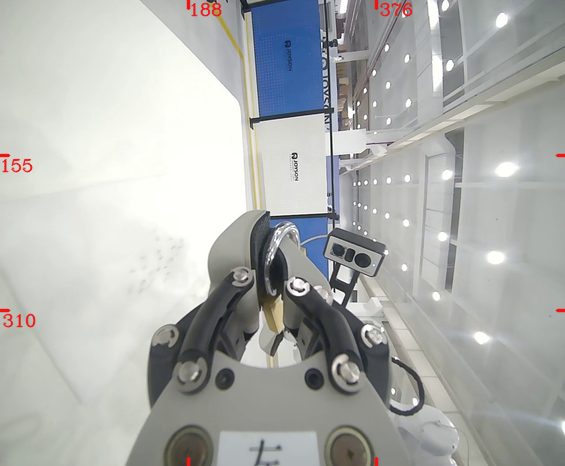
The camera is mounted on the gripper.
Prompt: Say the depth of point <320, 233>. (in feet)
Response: 10.4 ft

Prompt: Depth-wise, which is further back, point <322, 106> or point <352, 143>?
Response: point <352, 143>

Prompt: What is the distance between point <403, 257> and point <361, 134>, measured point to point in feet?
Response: 20.1 ft

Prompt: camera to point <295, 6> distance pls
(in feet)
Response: 8.2 ft

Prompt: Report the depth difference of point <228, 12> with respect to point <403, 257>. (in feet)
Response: -24.6 ft

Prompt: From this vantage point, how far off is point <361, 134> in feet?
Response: 32.6 ft

